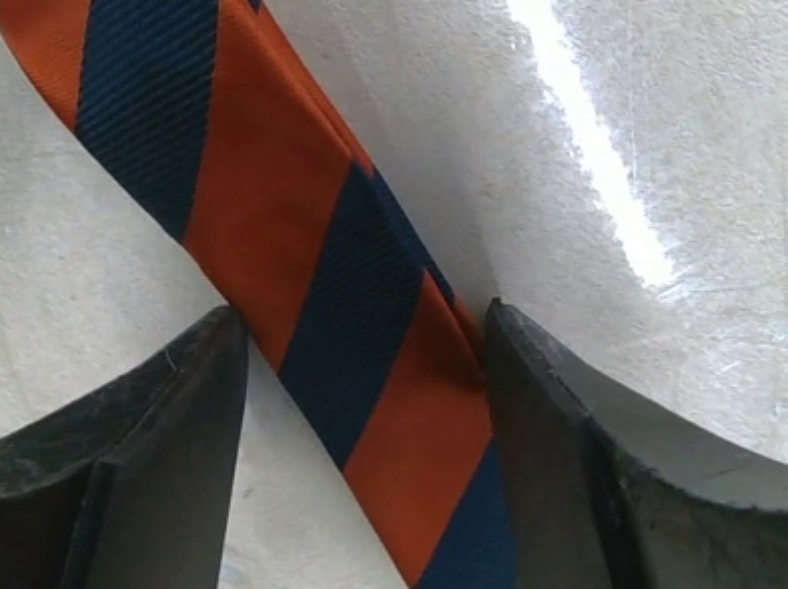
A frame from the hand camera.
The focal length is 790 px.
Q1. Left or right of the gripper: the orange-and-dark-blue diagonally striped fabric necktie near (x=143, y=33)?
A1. left

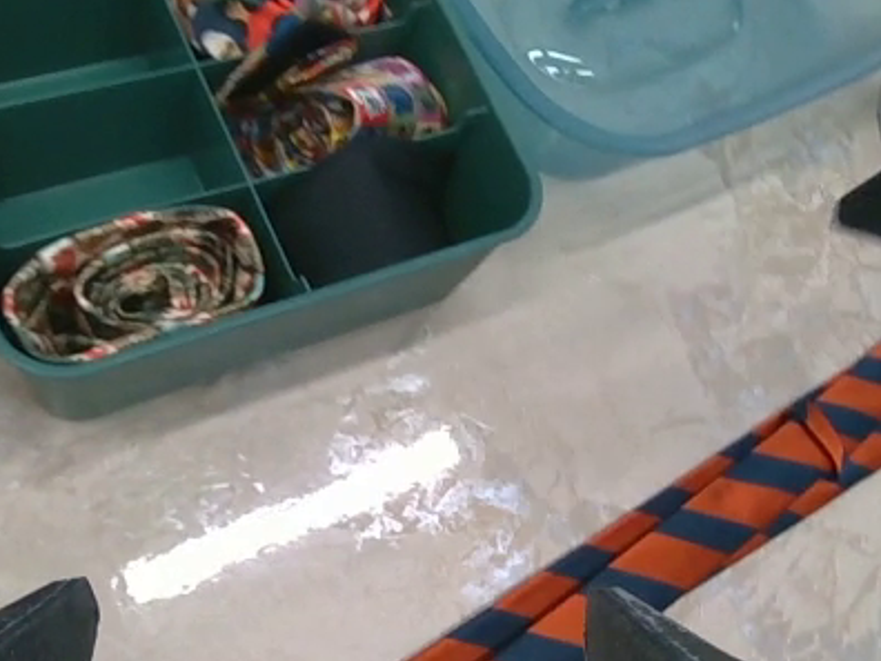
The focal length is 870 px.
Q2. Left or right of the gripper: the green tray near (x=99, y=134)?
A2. left

